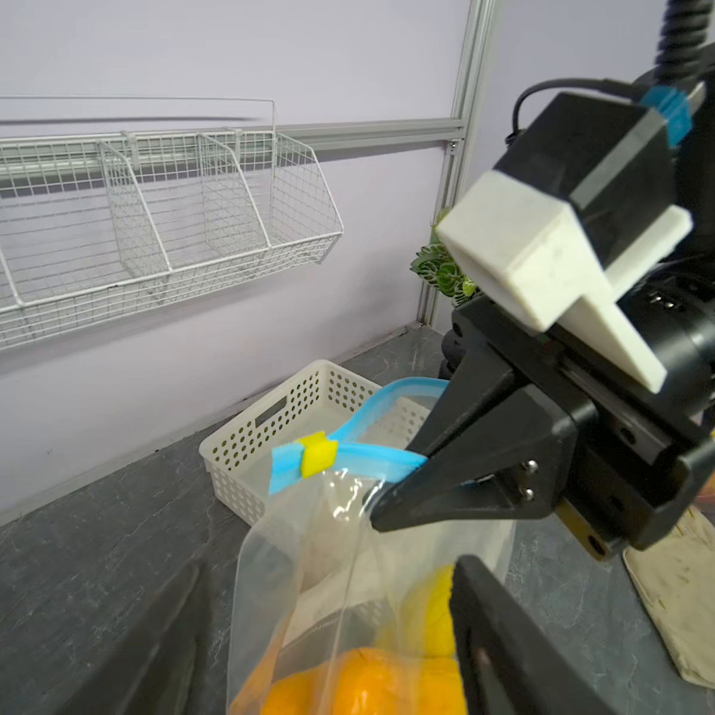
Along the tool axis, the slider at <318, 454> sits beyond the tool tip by 0.045 meters.
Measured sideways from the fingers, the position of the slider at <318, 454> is 0.002 meters left.
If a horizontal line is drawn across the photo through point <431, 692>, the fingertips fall above it.
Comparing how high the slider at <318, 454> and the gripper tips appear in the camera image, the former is higher.
